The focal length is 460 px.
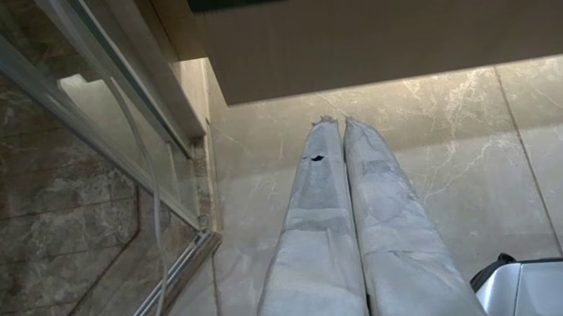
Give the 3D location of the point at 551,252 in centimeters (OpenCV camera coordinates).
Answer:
(45.7, 16.1, 75.4)

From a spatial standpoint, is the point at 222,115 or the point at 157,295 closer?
the point at 157,295

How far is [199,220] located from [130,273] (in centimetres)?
13.7

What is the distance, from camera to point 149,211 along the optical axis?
0.797 m

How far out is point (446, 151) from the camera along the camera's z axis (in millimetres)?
833

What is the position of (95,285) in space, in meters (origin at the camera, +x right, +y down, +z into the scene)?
(-0.297, 0.204, 0.732)

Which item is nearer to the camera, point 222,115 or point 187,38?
point 187,38

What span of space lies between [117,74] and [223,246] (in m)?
0.380

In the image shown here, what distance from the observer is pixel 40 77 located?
12.77 inches

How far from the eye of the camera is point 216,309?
2.450 ft

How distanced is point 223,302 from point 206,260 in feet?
0.248

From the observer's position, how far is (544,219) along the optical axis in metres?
0.775

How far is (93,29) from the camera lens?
44.8 centimetres

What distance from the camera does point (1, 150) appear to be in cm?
85.1

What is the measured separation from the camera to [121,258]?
75.3 cm

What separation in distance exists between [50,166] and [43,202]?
0.070 meters

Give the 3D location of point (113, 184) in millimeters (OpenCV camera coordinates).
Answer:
(-299, 48, 820)

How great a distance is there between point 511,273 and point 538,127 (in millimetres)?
438

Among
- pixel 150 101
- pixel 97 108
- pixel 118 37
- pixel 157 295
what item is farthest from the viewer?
pixel 157 295

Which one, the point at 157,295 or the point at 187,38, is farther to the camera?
the point at 157,295

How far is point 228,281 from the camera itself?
0.770 meters

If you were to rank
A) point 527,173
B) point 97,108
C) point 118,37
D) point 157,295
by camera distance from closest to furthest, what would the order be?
point 97,108 → point 118,37 → point 157,295 → point 527,173

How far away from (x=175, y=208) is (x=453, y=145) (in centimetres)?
51.6
